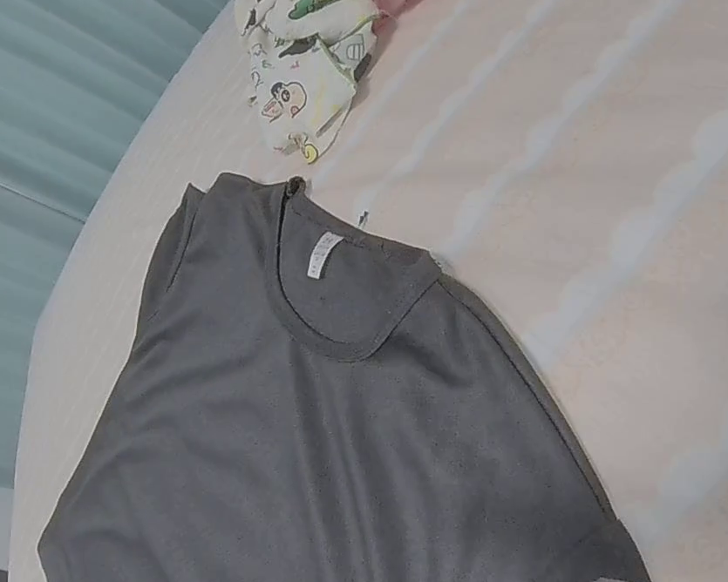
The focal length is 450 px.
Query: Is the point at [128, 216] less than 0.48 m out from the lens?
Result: nope
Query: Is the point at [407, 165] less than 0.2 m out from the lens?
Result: nope
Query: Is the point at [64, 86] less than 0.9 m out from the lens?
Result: nope
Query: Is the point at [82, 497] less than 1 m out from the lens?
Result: yep
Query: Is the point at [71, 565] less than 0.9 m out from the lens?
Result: yep
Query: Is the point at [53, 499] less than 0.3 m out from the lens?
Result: nope
